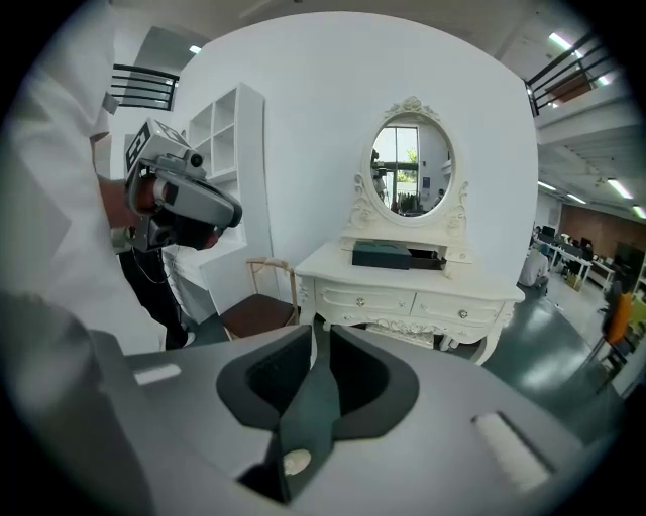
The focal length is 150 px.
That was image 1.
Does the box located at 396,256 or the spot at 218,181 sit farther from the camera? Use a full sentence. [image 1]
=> Comparing how far the box located at 396,256 and the spot at 218,181 are from the camera, the farther is the spot at 218,181.
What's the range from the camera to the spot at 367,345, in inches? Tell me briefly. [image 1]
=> The spot at 367,345 is at a depth of 3.0 in.
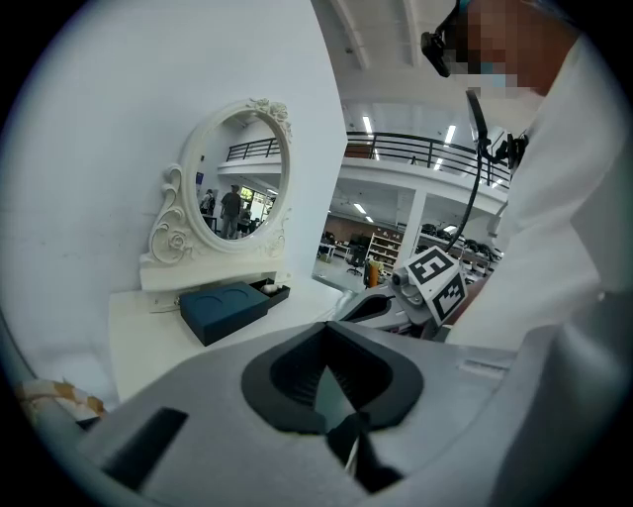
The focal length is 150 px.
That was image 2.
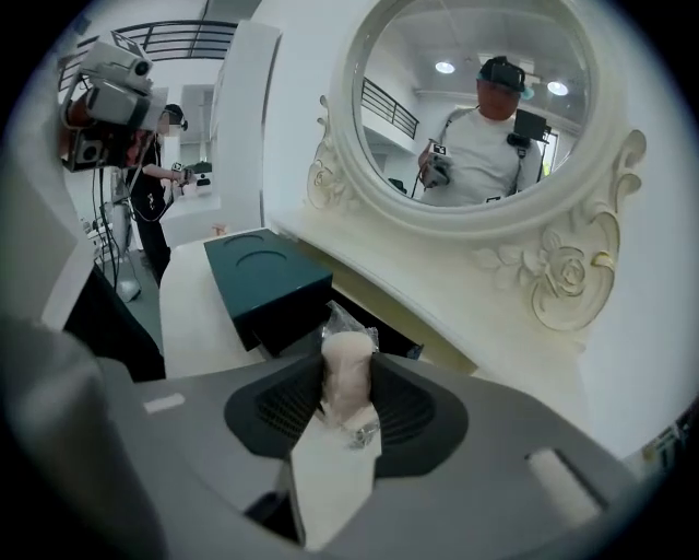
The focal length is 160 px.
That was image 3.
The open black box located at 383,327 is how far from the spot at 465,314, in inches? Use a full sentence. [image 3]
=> Measured in 3D, the distance from the spot at 465,314 to the open black box located at 383,327 is 4.4 in.
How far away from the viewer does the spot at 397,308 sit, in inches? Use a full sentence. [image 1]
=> From where the picture was taken, the spot at 397,308 is about 21.7 in away.
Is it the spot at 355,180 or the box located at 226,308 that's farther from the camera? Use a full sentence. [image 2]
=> Of the spot at 355,180 and the box located at 226,308, the more distant from the viewpoint is the spot at 355,180.
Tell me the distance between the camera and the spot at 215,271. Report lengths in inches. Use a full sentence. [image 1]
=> Seen from the camera, the spot at 215,271 lies at a depth of 30.8 in.
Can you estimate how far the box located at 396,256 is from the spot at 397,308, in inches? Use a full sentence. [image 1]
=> The actual distance between the spot at 397,308 and the box located at 396,256 is close to 8.4 in.
